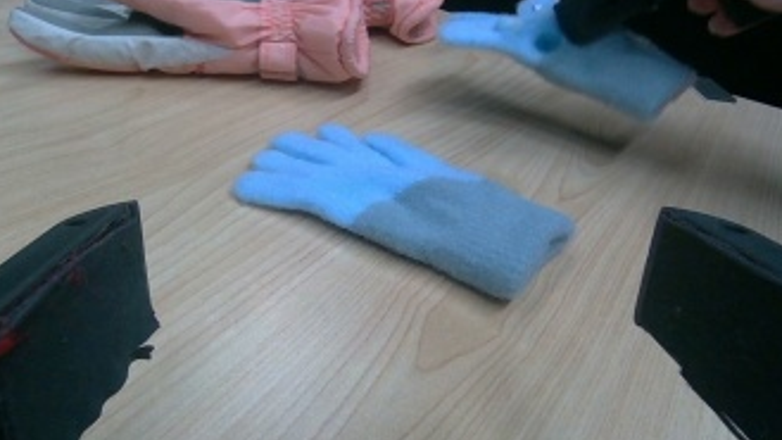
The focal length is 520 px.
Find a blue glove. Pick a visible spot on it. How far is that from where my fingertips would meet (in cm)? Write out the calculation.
Where the fingertips would meet: pixel (388, 241), depth: about 11.4 cm
Blue glove: pixel (616, 70), depth: about 26.8 cm
Forward = object depth - fingertip depth = 26.8 - 11.4 = 15.4 cm
Right of the fingertips: about 13.3 cm
Down from the fingertips: about -7.9 cm
Distance = sqrt(forward^2 + right^2 + down^2) = sqrt(15.4^2 + 13.3^2 + (-7.9)^2) = 21.8 cm
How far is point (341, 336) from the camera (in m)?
0.164
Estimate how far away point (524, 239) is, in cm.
18.7
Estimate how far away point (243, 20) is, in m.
0.295
